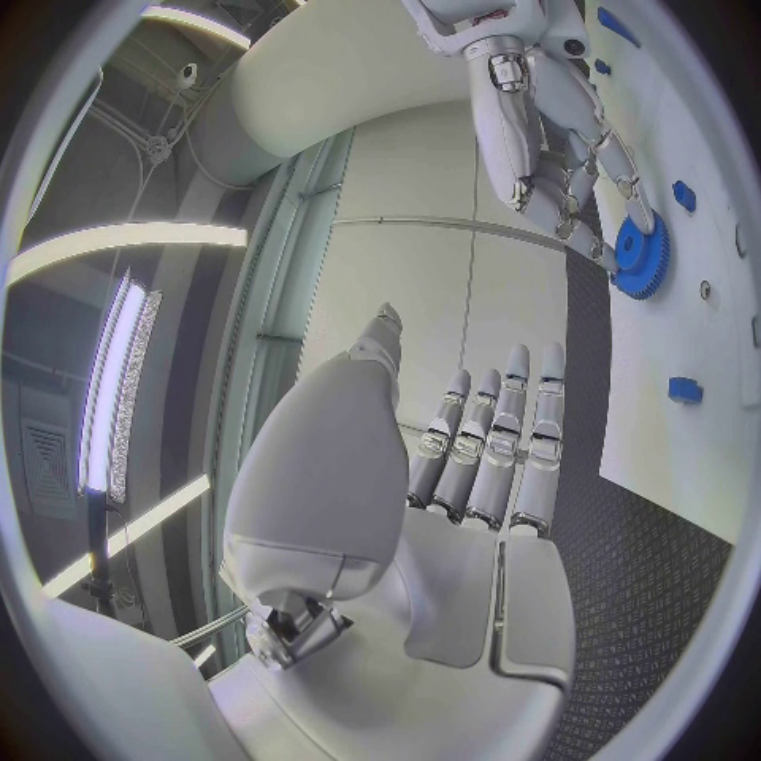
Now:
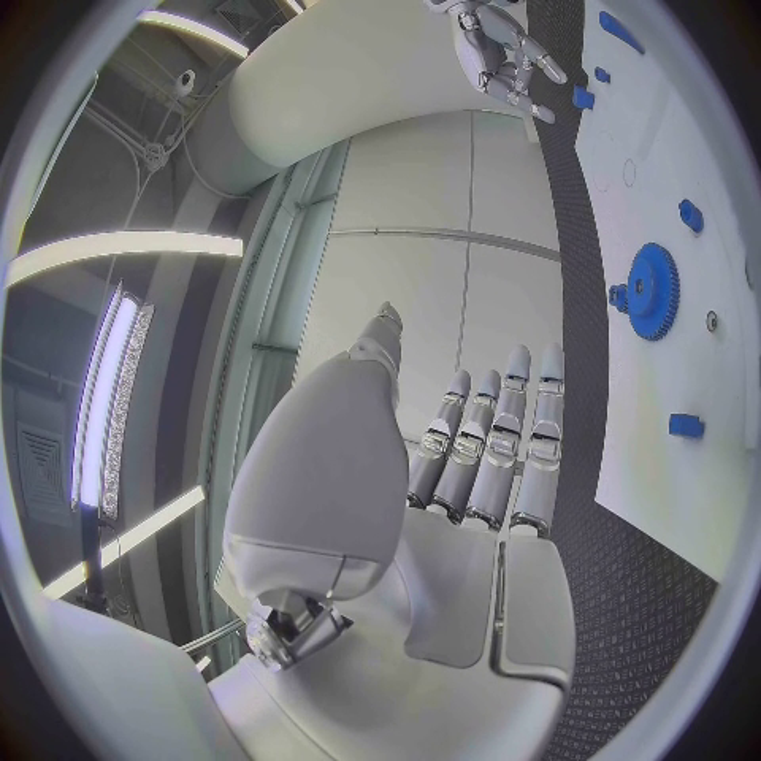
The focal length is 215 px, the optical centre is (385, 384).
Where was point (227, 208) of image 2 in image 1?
[231, 199]
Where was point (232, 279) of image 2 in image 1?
[236, 270]
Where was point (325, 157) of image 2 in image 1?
[329, 147]
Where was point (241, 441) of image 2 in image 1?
[246, 433]
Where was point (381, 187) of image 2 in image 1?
[385, 177]
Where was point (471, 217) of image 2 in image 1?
[476, 207]
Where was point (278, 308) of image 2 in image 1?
[282, 298]
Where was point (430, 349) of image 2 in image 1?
[435, 337]
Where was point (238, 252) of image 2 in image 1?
[243, 243]
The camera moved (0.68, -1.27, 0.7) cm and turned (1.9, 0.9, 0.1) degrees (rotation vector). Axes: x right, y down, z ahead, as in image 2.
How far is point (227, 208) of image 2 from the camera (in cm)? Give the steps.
Match in image 1: (231, 199)
Lens distortion: too large to triangulate
Estimated depth ≈ 147.1 cm
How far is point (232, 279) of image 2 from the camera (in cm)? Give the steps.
Match in image 1: (236, 270)
Lens distortion: too large to triangulate
Estimated depth ≈ 142.6 cm
